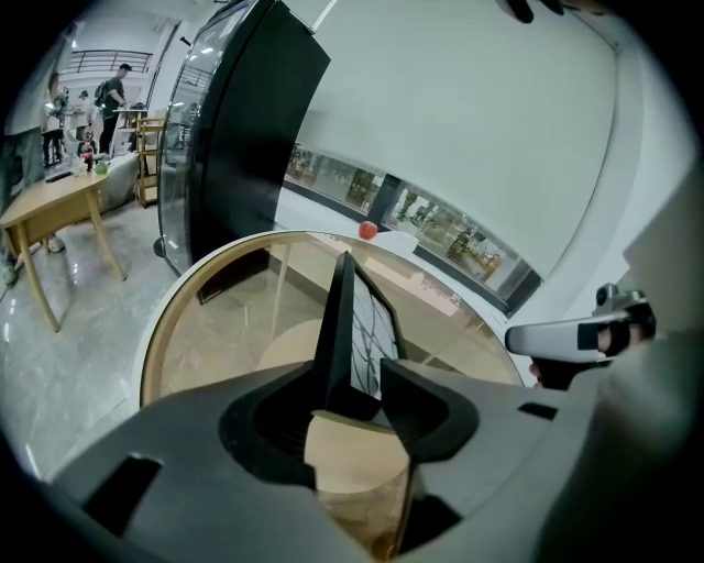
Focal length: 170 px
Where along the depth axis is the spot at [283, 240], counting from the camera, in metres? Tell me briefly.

Along the camera's viewing axis, the spot at [283, 240] is 0.322 metres out.

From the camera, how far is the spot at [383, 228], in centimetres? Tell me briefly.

The spot at [383, 228] lies at roughly 84.4 centimetres from the camera.

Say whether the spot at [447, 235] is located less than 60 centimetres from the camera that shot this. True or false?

False.

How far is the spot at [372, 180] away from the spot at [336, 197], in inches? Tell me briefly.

The straight-line distance between the spot at [372, 180] and the spot at [336, 197] is 10.0 inches.

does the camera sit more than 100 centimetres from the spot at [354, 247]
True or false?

False.

